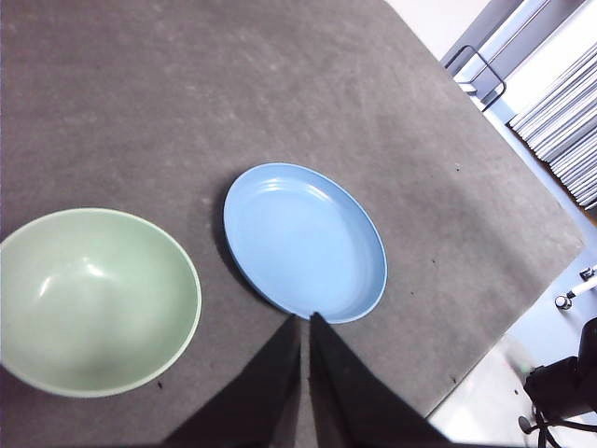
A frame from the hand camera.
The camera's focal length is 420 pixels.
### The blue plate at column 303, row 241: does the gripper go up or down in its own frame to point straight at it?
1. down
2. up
1.

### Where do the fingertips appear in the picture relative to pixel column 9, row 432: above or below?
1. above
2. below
1.

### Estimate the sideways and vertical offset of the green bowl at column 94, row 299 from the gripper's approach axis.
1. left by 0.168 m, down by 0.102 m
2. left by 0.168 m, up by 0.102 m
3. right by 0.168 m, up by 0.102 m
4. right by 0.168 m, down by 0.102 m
1.

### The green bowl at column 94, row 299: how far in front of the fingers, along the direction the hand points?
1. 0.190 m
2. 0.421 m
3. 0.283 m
1.

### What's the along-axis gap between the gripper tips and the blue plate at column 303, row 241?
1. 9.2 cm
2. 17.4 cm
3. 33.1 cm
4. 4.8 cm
3.

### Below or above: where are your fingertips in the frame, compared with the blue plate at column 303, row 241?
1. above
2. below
2.

